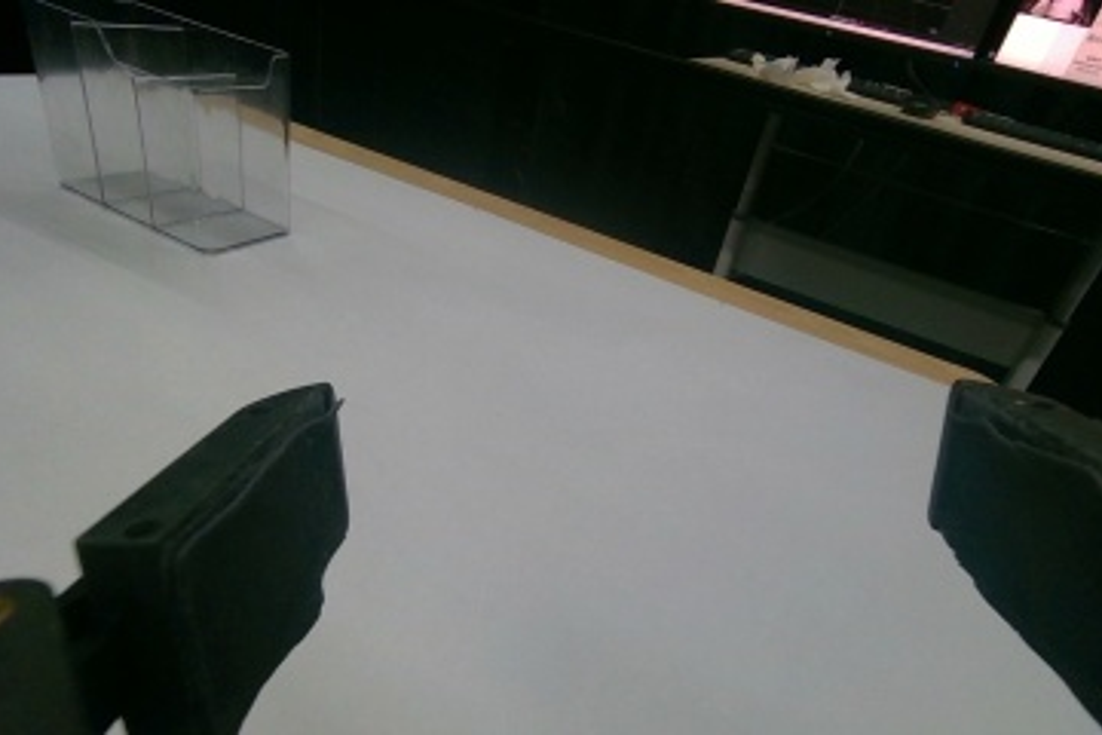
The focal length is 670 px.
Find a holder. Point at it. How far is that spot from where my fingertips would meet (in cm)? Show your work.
Where the fingertips would meet: at (633, 406), depth ≈ 11.2 cm
Holder: at (163, 139), depth ≈ 32.9 cm
Ahead = object depth − fingertip depth = 32.9 − 11.2 = 21.7 cm
Right of the fingertips ≈ -21.6 cm
Down from the fingertips ≈ -12.0 cm
Straight-line distance = √(ahead² + right² + down²) = √(21.7² + (-21.6)² + (-12.0)²) = 32.9 cm
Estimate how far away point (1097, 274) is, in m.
1.428
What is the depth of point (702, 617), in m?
0.216
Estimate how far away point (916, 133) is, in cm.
102.7
